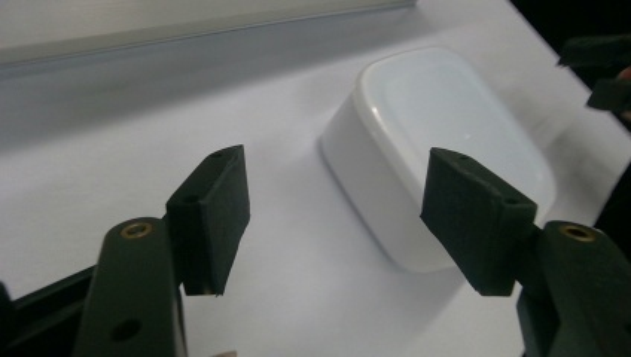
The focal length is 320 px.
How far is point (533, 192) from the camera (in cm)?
19.0
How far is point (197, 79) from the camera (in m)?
0.200
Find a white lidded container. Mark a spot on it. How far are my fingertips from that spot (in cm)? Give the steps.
Where the fingertips would meet: pixel (329, 164), depth ≈ 10.8 cm
White lidded container: pixel (447, 127), depth ≈ 18.1 cm
Forward = object depth - fingertip depth = 18.1 - 10.8 = 7.3 cm
Right of the fingertips ≈ 6.9 cm
Down from the fingertips ≈ -2.4 cm
Straight-line distance = √(forward² + right² + down²) = √(7.3² + 6.9² + (-2.4)²) = 10.3 cm
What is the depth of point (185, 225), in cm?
7.2
